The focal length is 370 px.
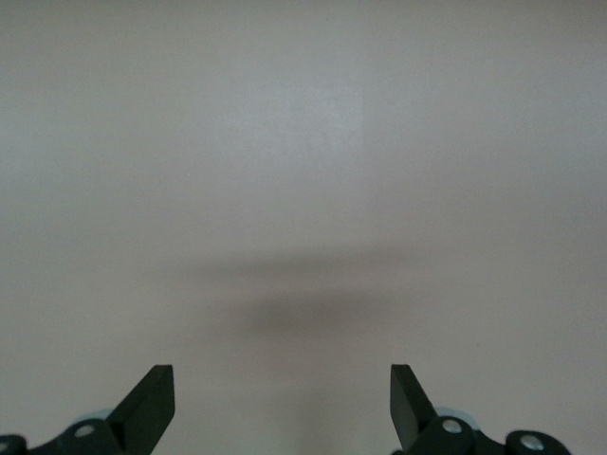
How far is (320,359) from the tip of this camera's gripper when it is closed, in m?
0.475

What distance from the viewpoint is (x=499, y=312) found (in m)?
0.599

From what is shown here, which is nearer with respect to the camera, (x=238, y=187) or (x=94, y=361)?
(x=238, y=187)

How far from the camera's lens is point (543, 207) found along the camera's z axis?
57.3 cm

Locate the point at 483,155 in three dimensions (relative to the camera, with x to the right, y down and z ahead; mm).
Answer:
(271, -116, 561)

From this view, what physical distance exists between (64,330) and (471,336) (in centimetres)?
67.7

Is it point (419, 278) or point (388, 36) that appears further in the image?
point (419, 278)

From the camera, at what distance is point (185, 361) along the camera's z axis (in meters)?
0.614

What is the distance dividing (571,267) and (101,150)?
30.14 inches

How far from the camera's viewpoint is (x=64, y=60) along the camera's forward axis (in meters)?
0.542

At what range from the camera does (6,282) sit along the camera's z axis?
0.595 meters

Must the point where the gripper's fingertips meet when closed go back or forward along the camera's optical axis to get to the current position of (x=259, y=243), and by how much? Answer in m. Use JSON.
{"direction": "forward", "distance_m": 0.419}

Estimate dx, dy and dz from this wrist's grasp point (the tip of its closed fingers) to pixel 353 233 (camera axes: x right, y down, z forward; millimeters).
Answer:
(84, -59, 416)

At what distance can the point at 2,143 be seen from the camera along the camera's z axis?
1.842 feet

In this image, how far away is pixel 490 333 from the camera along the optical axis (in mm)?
604

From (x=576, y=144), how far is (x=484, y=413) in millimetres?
465

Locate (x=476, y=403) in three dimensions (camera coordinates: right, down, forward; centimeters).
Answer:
(29.1, 29.4, 62.3)

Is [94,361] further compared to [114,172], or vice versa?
[94,361]

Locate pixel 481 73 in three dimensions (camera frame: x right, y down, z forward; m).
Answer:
(0.261, -0.236, 0.543)

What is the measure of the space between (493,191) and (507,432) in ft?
1.371

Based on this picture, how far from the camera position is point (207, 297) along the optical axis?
1.959 ft

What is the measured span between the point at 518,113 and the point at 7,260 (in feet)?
2.745

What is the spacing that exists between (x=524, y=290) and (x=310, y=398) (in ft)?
1.304

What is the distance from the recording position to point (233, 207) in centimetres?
57.5

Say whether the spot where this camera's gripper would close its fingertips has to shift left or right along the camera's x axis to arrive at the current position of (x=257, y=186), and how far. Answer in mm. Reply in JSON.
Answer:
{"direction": "left", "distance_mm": 65}

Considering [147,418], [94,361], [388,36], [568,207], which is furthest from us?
[94,361]

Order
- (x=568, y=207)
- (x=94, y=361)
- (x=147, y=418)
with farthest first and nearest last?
(x=94, y=361) > (x=568, y=207) > (x=147, y=418)
